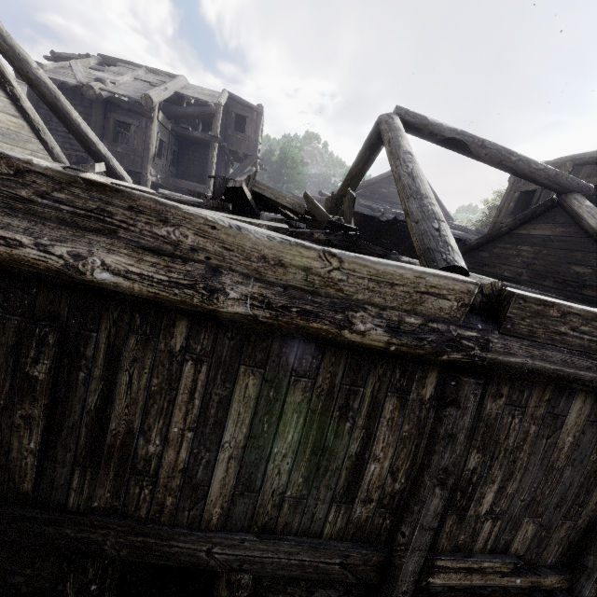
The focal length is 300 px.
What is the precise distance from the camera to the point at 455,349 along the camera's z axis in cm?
271

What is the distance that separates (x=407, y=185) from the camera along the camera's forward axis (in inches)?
175

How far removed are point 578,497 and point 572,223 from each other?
6.17m

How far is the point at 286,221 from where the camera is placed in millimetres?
4684

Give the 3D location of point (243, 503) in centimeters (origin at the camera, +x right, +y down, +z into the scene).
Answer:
(-53, 199, 290)

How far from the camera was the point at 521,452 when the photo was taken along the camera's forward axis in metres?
3.11

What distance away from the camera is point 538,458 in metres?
3.15

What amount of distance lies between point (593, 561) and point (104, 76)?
22.0 metres

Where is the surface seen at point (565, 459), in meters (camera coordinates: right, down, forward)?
(2.85, 1.72, 3.18)

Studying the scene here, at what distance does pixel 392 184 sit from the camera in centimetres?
2066

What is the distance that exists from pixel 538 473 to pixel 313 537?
97.5 inches

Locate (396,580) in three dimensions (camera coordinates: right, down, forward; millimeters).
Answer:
(1018, 2919, 3088)

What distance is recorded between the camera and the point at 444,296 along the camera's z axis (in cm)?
269

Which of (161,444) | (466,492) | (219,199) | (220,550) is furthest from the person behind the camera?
(219,199)

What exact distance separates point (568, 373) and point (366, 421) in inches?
79.0

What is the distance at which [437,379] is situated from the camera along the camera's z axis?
2881mm

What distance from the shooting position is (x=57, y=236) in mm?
2191

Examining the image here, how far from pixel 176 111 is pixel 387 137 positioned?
14642mm

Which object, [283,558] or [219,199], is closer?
[283,558]

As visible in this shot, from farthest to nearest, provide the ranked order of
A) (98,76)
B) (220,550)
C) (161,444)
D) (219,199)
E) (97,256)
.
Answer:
1. (98,76)
2. (219,199)
3. (220,550)
4. (161,444)
5. (97,256)

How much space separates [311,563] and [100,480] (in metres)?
2.21

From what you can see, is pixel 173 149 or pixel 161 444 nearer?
pixel 161 444

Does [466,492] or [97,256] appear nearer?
[97,256]
